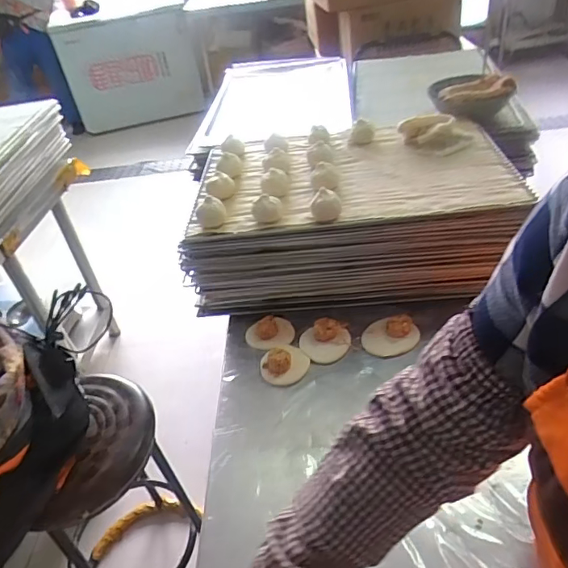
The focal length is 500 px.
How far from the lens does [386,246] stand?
87.0cm

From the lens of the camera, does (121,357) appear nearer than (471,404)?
No

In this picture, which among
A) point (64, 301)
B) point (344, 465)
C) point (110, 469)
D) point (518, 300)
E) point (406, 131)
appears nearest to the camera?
point (518, 300)

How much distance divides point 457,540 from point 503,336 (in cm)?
39.7

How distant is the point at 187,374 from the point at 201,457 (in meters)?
0.369

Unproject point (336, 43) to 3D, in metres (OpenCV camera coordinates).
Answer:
(0.272, -1.235, 2.571)

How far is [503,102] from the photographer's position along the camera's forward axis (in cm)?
118.4

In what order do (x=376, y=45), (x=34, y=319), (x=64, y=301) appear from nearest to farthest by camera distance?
(x=64, y=301) < (x=34, y=319) < (x=376, y=45)

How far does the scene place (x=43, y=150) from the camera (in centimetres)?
167.2

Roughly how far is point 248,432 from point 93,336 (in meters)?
1.443

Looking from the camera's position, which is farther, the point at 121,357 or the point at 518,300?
the point at 121,357

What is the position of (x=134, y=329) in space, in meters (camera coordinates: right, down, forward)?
(-0.645, 0.196, 2.153)

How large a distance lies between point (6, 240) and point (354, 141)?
962 millimetres

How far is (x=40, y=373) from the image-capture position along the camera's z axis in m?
0.860

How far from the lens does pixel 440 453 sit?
1.285 ft

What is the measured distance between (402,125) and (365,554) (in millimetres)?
882

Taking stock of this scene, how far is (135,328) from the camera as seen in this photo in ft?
7.110

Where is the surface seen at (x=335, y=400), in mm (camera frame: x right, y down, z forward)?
(81, 184, 790)

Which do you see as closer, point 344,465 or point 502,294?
point 502,294

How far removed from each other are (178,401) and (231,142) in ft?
3.648

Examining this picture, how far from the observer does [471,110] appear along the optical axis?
1.152 metres

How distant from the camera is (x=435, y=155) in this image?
1.015m

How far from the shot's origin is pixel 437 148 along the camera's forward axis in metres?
1.030
